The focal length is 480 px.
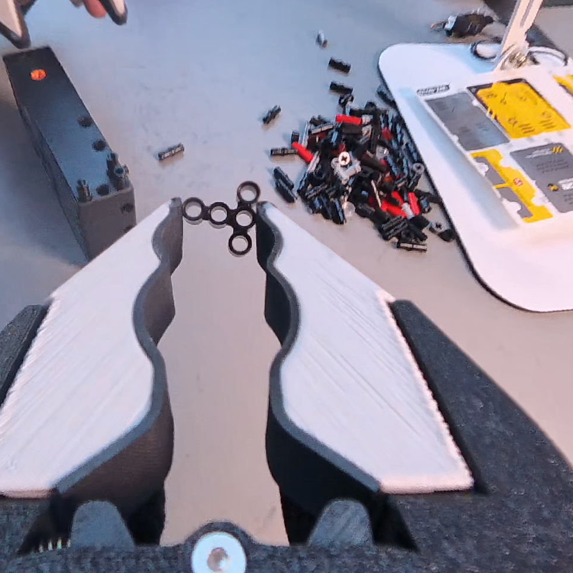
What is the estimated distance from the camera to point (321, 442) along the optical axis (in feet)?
0.23

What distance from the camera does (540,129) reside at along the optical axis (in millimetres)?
335

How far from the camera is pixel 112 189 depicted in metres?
0.19

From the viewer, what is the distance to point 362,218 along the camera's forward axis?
0.929 ft

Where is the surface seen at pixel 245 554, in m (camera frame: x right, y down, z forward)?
(-0.005, 0.029, 0.055)

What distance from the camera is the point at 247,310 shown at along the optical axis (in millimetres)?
238

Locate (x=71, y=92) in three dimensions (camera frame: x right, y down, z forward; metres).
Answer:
(-0.104, -0.093, 0.209)

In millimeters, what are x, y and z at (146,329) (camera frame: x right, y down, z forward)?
(-28, 8, 89)

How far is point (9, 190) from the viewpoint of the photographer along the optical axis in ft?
0.78

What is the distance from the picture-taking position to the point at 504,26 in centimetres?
42.1

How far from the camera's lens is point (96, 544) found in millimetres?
55

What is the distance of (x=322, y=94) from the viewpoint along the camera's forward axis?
0.33m
